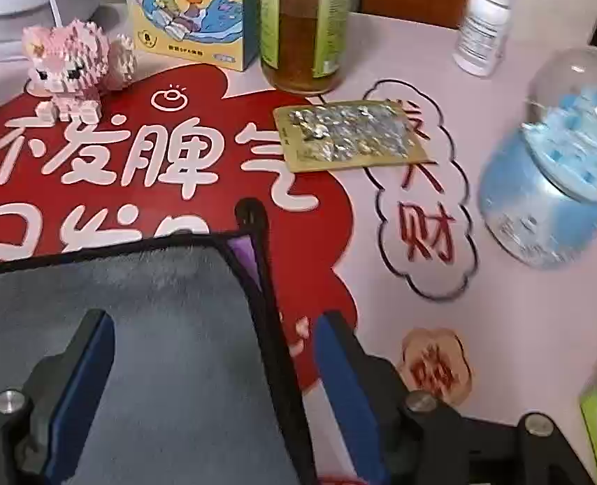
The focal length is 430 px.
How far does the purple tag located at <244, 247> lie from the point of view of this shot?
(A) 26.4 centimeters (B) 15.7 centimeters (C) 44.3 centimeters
A
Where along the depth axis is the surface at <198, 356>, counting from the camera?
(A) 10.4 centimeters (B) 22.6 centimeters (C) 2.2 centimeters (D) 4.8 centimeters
B
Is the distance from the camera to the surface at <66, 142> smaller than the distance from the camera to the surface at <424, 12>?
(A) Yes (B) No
A
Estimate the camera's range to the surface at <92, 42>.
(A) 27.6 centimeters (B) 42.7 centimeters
A
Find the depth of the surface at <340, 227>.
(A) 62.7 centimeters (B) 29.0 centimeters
B
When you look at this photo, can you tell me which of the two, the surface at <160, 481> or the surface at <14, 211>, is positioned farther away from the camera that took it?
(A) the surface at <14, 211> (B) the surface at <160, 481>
A
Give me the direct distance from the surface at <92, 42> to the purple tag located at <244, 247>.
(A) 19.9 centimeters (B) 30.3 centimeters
A
